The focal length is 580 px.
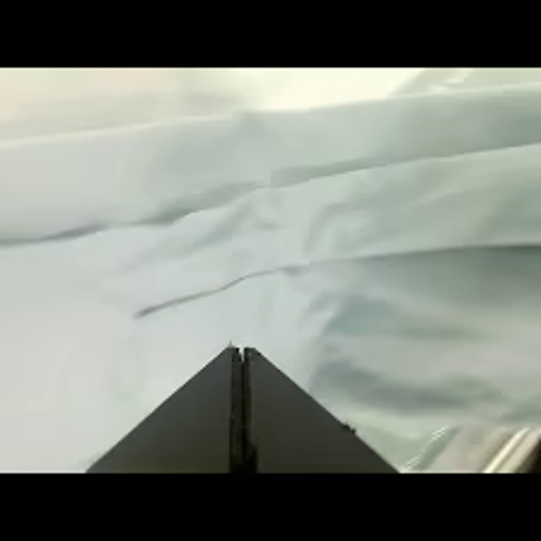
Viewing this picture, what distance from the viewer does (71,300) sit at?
0.900ft

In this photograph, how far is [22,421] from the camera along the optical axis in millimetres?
276

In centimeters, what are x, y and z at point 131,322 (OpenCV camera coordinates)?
(-6.1, 2.2, 29.3)

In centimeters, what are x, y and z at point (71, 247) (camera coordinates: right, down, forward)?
(-8.3, -1.5, 26.8)

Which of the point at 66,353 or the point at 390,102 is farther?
the point at 390,102

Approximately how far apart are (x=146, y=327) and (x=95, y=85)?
119mm

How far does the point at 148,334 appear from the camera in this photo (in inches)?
11.81

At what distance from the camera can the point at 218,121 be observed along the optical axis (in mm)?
295

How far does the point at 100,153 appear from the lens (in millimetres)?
265

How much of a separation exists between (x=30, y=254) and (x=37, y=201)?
2.4cm

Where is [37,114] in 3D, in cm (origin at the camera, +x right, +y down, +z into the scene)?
(-9.1, -7.0, 24.6)

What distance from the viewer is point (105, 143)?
0.27 metres

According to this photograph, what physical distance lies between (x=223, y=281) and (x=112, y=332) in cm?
6.5

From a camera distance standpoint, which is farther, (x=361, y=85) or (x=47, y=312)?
(x=361, y=85)

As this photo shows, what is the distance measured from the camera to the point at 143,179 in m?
0.28

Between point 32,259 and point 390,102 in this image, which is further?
point 390,102

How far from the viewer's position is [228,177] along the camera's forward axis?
307 mm

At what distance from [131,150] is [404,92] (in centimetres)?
18.2

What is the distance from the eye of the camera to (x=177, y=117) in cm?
28.3

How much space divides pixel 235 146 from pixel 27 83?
4.19 inches

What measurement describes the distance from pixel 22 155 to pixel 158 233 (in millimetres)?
73
